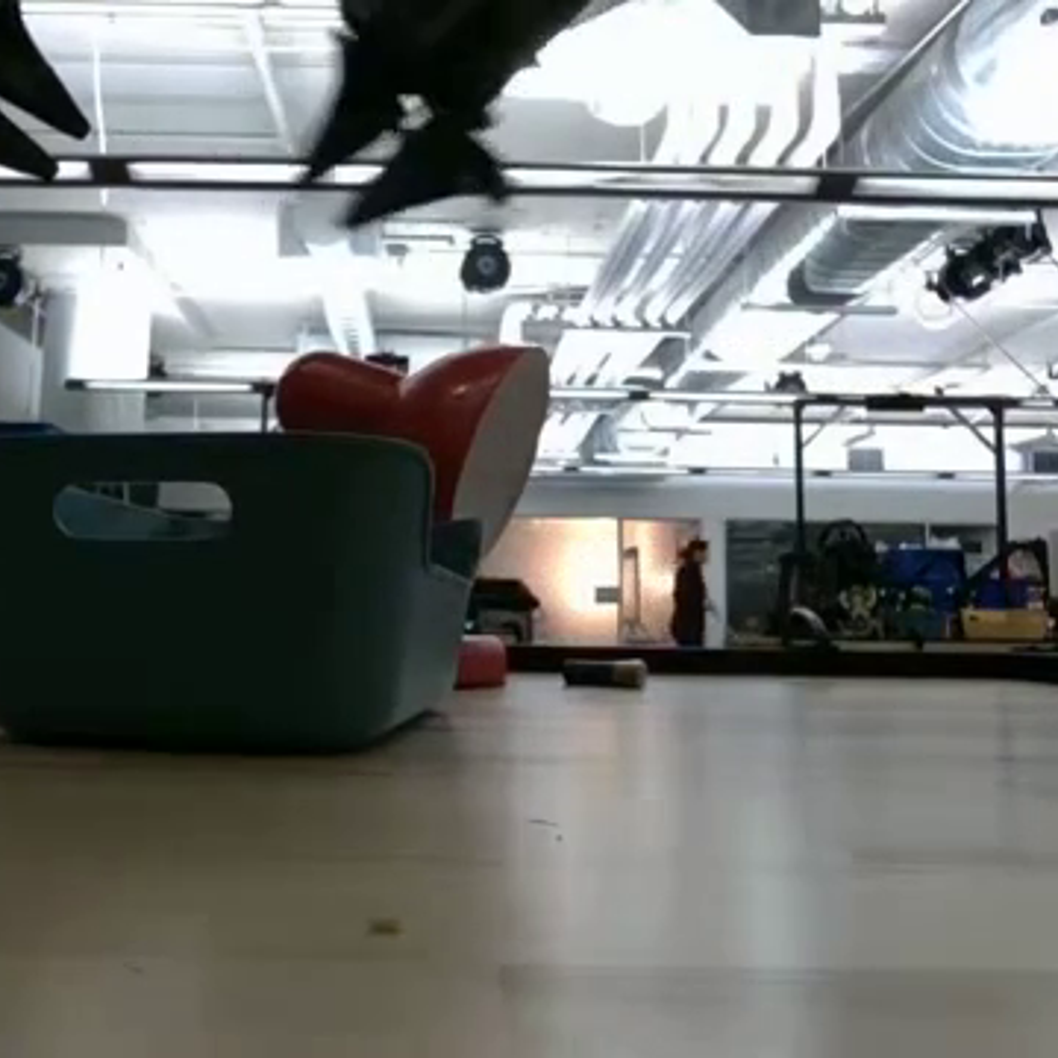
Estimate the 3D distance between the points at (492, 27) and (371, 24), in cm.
8.8
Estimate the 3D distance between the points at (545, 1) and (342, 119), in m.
0.122
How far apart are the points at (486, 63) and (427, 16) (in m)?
0.042
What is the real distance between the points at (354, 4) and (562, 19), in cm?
13.1
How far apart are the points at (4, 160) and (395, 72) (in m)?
0.230
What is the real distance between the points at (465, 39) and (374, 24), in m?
0.077
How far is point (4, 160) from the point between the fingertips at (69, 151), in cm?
3.7
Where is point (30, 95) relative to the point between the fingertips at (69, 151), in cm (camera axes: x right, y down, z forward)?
-0.3, -1.1, -4.5
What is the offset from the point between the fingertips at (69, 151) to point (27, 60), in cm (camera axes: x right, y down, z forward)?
-0.5, -3.0, -4.4
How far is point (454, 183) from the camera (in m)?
0.562
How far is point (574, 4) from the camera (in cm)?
51.4
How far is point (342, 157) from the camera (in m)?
0.516
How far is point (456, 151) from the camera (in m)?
0.573
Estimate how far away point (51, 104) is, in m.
0.505
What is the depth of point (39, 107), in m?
0.499
